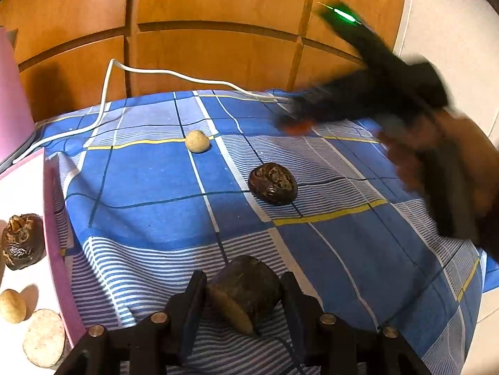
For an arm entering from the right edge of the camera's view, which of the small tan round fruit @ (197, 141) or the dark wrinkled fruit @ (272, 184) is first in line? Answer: the dark wrinkled fruit
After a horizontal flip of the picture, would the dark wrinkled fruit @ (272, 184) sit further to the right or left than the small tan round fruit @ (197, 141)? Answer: left
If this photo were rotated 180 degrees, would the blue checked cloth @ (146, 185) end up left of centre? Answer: no
